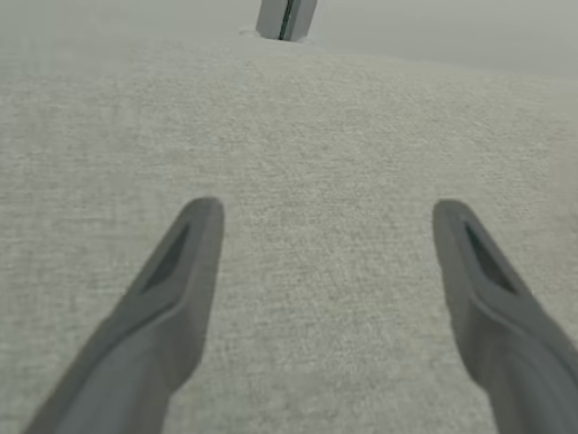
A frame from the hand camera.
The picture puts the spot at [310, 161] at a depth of 0.232 m.
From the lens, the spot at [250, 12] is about 0.627 m away.
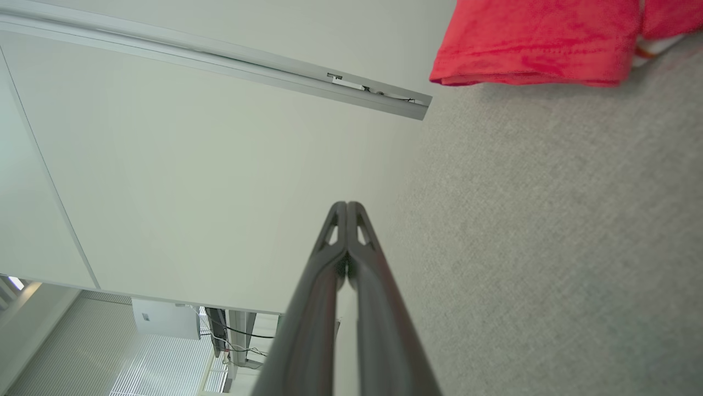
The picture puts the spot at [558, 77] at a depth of 0.129 m.
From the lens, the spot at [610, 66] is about 0.108 m away.
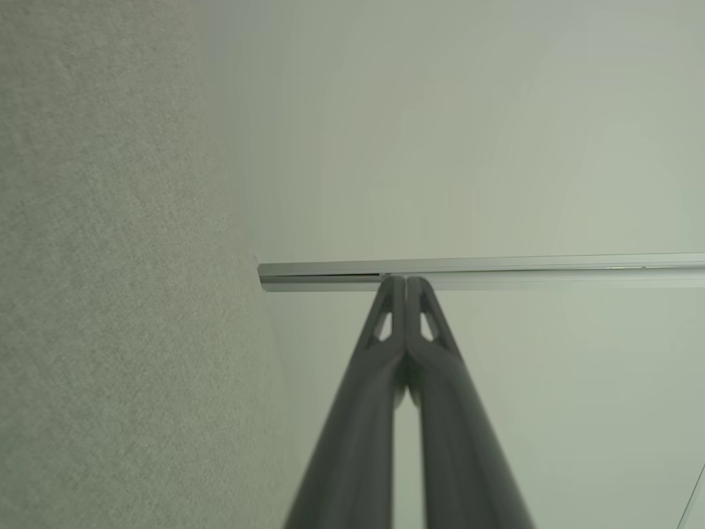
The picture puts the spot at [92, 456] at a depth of 0.201 m.
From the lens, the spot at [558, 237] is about 0.681 m away.
